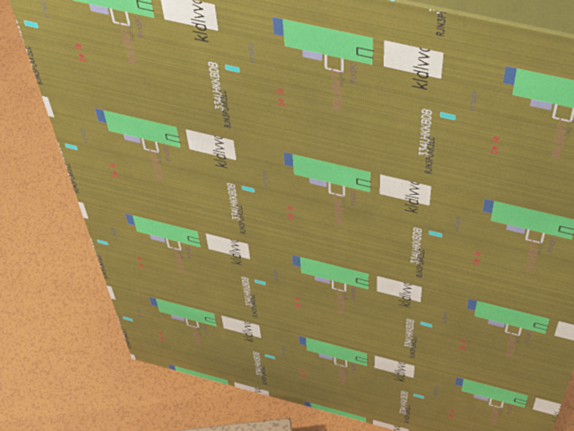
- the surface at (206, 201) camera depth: 470 millimetres
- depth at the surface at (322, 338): 538 millimetres
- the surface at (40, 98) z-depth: 711 millimetres
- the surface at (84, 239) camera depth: 661 millimetres
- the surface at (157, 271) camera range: 532 millimetres
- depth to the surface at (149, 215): 493 millimetres
